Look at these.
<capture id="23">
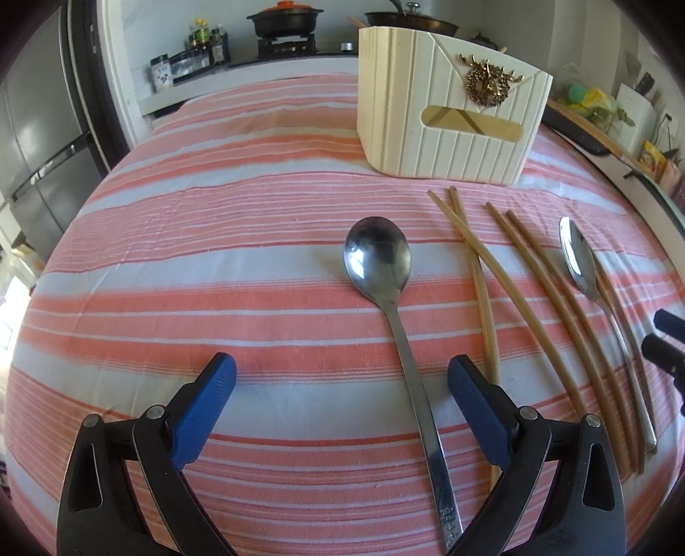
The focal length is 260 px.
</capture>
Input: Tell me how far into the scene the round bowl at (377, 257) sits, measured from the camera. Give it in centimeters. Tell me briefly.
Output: Maybe 13.0 cm.
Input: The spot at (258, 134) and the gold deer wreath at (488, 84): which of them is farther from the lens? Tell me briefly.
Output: The spot at (258, 134) is further away.
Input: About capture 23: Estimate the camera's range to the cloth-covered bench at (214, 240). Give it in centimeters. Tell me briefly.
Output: I'd estimate 15.9 cm.
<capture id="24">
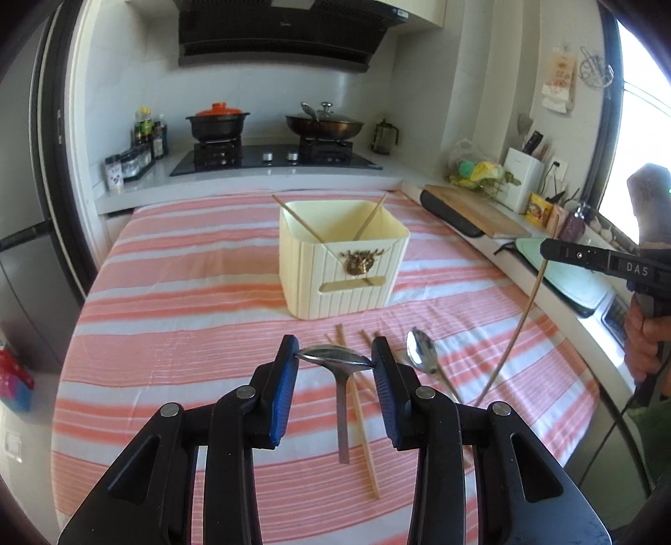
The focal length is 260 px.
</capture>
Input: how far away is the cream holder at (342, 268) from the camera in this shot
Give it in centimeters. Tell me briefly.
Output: It's about 31.7 cm away.
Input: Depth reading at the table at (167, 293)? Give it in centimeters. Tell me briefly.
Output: The table at (167, 293) sits about 34.9 cm away.
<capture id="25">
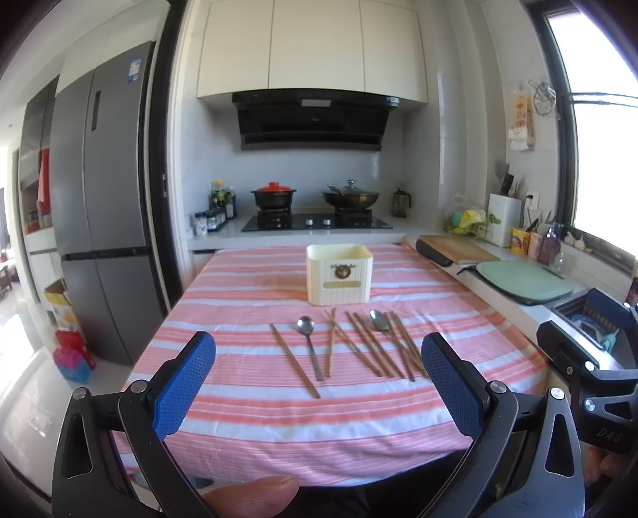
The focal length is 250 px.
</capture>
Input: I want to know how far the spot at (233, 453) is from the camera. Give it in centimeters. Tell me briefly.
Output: Estimated at 24.2 cm.
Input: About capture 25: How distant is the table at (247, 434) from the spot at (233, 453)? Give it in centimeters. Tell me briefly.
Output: I'd say 3.7 cm.
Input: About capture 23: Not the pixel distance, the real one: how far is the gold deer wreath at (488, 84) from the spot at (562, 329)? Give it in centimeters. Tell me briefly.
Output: Roughly 17.4 cm.
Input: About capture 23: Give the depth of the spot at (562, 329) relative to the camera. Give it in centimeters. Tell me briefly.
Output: Around 11.8 cm.
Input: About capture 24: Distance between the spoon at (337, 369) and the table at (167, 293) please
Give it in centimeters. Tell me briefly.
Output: Straight line: 35.4 cm.
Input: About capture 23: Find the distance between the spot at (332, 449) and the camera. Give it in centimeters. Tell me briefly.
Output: Estimated at 9.1 cm.
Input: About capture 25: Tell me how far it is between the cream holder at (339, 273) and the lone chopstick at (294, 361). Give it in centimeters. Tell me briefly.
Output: 24.5 cm
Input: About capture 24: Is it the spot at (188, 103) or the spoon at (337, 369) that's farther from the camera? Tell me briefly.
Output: The farther one is the spot at (188, 103).
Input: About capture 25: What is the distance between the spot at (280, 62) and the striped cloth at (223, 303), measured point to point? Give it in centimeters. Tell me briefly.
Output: Approximately 117.4 cm.
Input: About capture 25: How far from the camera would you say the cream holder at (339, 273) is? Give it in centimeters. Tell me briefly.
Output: 59.0 cm.
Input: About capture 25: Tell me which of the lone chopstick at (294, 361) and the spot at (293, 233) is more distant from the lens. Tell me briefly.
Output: I'd go with the spot at (293, 233).
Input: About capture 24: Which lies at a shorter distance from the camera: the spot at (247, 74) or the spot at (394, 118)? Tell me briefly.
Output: The spot at (247, 74) is closest.
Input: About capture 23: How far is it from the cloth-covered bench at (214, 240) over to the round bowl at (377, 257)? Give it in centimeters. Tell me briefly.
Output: 10.6 cm
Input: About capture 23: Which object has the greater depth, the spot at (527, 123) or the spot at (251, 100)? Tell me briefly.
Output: The spot at (251, 100), by depth.
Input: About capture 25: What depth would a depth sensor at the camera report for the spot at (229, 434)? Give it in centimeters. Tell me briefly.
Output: The depth is 26.8 cm.
